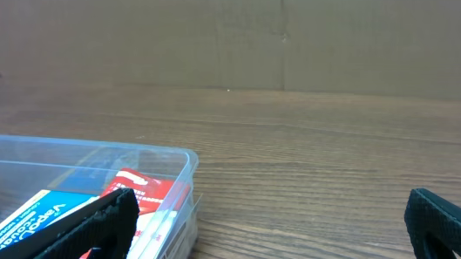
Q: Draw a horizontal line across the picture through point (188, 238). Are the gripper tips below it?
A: No.
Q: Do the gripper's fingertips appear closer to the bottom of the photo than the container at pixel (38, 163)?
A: Yes.
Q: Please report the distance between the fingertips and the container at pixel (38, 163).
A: 13.6 in.
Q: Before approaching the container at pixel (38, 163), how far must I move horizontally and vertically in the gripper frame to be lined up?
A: Left 10.3 in; down 5.0 in.
